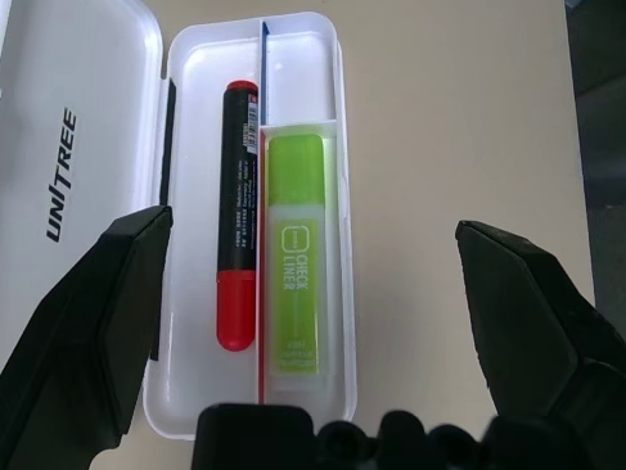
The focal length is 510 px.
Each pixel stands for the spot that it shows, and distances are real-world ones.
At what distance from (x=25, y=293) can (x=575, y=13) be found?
46.24 inches

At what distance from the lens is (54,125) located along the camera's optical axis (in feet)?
0.611

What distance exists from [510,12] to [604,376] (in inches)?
8.68

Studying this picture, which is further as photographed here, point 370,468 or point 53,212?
point 53,212

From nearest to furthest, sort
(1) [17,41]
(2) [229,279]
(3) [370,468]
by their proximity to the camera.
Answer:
(3) [370,468] < (1) [17,41] < (2) [229,279]

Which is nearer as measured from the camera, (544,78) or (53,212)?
(53,212)

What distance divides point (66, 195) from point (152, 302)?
0.105 metres

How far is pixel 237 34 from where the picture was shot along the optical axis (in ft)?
0.829

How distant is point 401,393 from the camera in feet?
0.685

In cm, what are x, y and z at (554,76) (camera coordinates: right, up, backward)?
(11.0, 7.3, -23.5)

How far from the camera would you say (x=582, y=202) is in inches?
8.64

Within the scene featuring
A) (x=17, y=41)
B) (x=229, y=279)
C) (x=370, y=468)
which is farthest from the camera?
(x=229, y=279)

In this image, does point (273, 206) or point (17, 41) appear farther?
point (273, 206)

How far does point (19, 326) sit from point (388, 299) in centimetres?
14.1

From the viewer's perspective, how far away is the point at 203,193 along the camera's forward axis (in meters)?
0.236

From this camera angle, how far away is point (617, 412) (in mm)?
74

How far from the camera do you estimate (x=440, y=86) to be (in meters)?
0.242

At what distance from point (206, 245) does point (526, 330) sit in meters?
0.163

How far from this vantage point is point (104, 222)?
0.207 metres

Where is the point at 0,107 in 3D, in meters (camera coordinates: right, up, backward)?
(-0.106, 0.043, -0.164)

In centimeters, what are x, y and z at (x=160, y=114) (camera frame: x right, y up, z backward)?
(-7.5, 5.9, -24.1)

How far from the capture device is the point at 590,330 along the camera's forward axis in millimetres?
81
